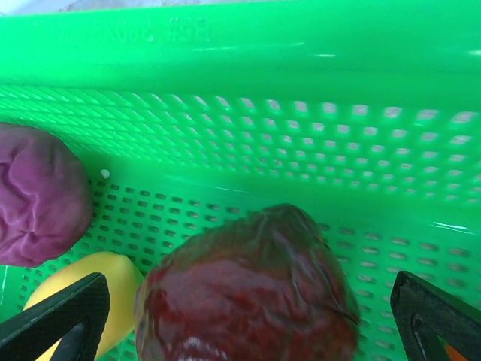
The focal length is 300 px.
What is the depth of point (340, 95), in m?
0.068
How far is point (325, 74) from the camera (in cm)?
6.3
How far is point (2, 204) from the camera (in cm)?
13.1
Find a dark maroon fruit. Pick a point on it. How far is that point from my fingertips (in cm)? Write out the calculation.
Where the fingertips would meet: at (249, 288), depth ≈ 9.5 cm
Dark maroon fruit: at (248, 293), depth ≈ 8.3 cm
Forward = object depth - fingertip depth = 8.3 - 9.5 = -1.2 cm
Right of the fingertips ≈ -0.1 cm
Down from the fingertips ≈ -0.3 cm
Straight-line distance = sqrt(forward^2 + right^2 + down^2) = sqrt((-1.2)^2 + (-0.1)^2 + (-0.3)^2) = 1.2 cm
